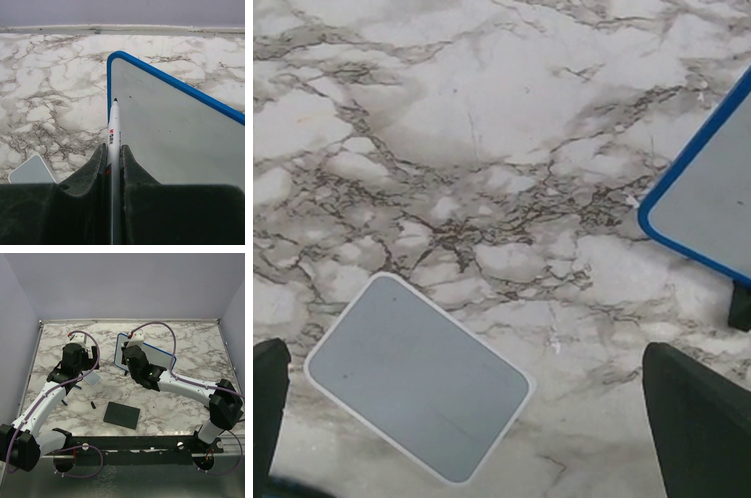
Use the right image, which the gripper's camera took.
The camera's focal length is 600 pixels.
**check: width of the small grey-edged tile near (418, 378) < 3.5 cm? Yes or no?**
No.

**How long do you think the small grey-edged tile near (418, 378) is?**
Approx. 10.2 cm.

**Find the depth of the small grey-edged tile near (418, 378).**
Approx. 30.4 cm.

